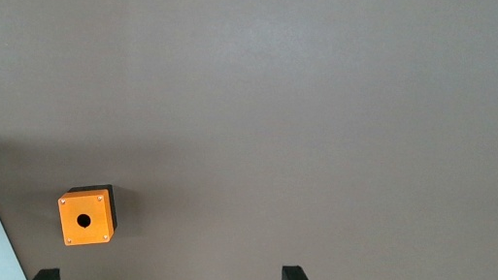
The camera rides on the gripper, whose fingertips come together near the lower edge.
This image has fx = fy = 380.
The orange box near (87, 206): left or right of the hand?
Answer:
Left.
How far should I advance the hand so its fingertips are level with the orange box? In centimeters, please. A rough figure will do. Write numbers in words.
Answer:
Forty-one centimetres.
